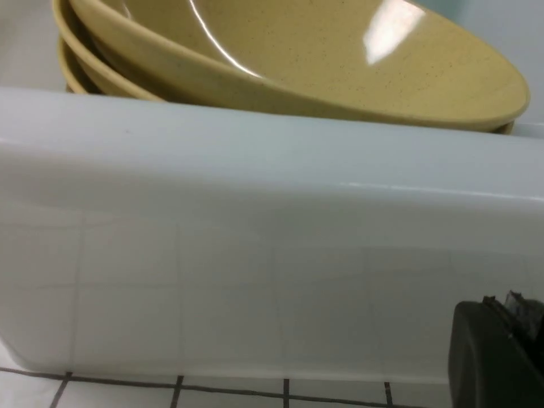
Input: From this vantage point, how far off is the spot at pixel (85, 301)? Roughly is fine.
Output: The camera is 18 cm from the spot at pixel (85, 301).
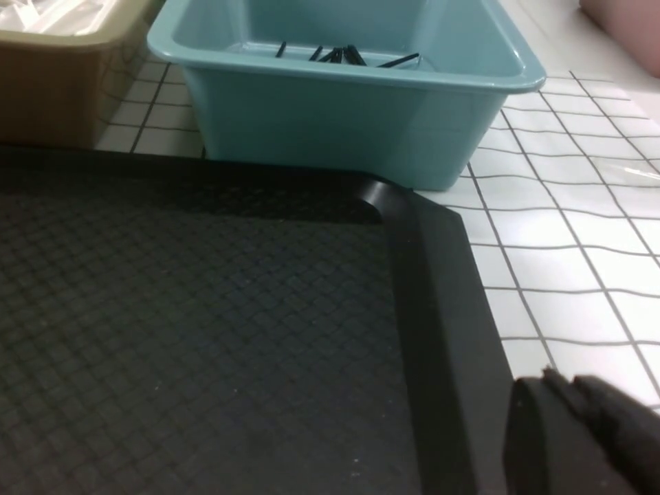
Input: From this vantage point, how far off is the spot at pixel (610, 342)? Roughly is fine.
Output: The camera is 33 cm from the spot at pixel (610, 342).
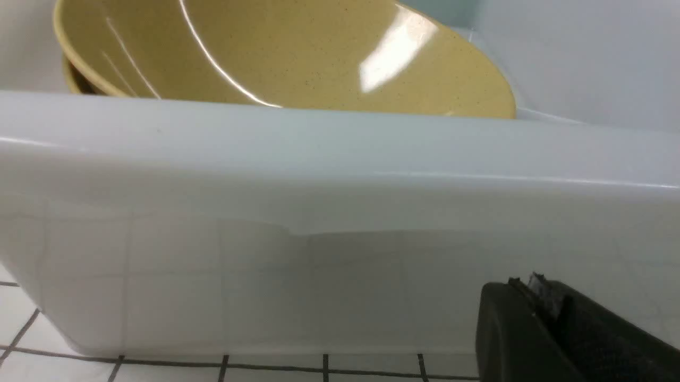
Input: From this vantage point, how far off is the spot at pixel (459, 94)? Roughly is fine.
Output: The camera is 28 cm from the spot at pixel (459, 94).
